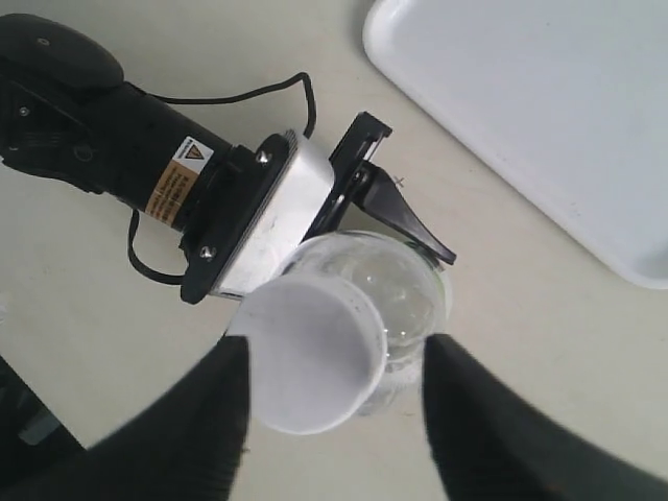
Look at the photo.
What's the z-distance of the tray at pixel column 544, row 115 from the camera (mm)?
about 333 millimeters
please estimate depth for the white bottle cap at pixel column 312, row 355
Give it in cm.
about 12.4 centimeters
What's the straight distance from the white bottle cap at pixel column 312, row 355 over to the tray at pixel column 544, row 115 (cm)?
about 27.2 centimeters
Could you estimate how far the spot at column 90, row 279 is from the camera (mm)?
about 424 millimeters
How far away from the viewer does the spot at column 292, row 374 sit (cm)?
about 12.5 centimeters
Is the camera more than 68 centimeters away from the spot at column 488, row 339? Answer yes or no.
no
